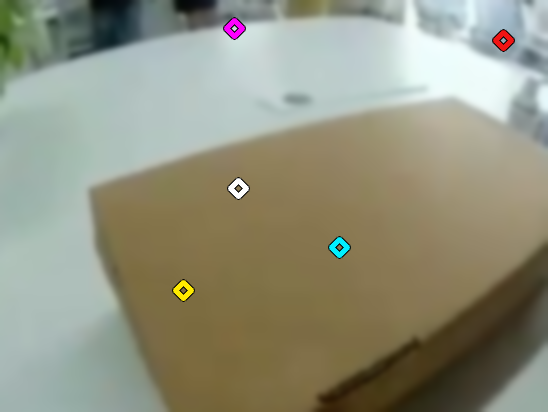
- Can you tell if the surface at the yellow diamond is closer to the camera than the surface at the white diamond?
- Yes
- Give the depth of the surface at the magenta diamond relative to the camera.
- Approx. 96.5 centimeters
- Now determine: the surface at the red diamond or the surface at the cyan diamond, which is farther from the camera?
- The surface at the red diamond
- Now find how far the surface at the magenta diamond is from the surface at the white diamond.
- Approx. 92.3 centimeters
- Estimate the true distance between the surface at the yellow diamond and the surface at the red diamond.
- Approx. 329.7 centimeters
